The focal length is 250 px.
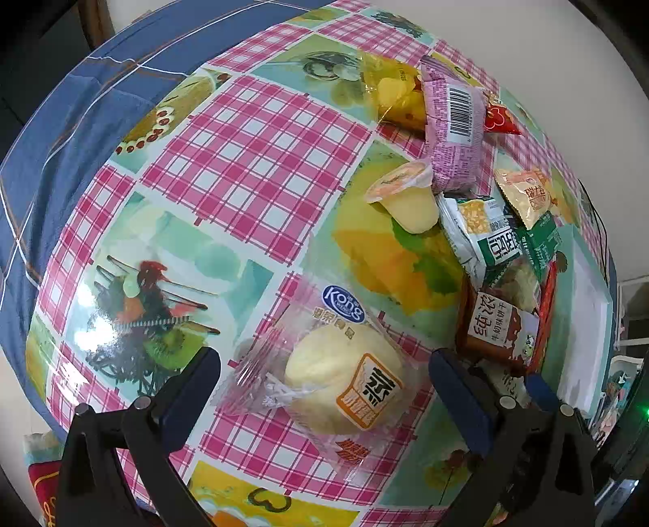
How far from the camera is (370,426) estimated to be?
92 millimetres

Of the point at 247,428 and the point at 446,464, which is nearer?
the point at 247,428

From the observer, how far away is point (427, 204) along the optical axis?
0.135 m

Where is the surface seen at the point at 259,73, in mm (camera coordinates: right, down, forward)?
(-56, -178, 157)

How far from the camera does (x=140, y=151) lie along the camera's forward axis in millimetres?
129

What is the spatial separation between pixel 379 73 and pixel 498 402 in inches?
8.44

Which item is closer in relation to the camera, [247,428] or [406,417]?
[247,428]

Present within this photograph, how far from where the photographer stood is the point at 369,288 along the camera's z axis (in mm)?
150

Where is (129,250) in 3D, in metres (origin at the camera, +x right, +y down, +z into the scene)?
(-0.121, -0.017, 0.120)

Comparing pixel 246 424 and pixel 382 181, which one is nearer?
pixel 246 424

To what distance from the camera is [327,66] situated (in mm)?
173

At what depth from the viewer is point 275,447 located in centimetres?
12.0

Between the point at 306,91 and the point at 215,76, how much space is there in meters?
0.085

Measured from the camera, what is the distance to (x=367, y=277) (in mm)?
151

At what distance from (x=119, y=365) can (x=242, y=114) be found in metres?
0.192

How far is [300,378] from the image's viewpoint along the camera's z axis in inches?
3.61

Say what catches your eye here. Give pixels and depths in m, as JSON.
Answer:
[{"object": "orange label", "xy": [370, 392], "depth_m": 0.092}, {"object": "brown-and-white wafer packet", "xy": [497, 328], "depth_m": 0.136}, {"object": "barcode", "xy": [453, 129], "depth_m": 0.121}, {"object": "table", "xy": [259, 134], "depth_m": 0.149}]

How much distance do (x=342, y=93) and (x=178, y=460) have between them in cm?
30.0
